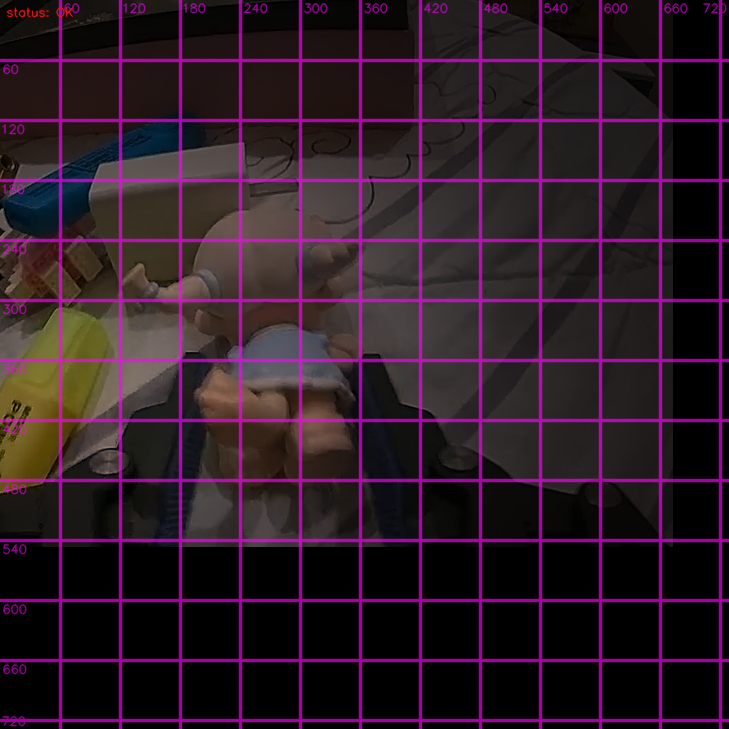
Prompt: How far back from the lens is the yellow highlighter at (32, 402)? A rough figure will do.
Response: Maybe 11 cm.

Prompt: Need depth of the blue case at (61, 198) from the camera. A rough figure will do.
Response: Around 14 cm.

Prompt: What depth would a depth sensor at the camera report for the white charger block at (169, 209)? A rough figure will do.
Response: About 13 cm from the camera.

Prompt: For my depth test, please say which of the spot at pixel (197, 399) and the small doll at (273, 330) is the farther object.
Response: It would be the small doll at (273, 330).

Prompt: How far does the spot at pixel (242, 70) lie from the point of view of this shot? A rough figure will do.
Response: Close to 19 cm.

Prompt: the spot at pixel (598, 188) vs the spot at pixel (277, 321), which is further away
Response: It's the spot at pixel (598, 188).

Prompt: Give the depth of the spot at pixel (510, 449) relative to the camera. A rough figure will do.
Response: Estimated at 11 cm.

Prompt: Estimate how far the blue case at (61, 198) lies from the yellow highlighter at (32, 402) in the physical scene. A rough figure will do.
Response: Best guess: 6 cm.

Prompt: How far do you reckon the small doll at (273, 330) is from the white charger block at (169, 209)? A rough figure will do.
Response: Estimated: 5 cm.

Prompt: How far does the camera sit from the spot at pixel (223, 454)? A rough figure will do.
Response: About 10 cm from the camera.

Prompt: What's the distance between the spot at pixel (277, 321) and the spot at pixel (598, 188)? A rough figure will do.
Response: It's about 13 cm.

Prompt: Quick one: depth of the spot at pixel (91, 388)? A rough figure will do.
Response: 12 cm.

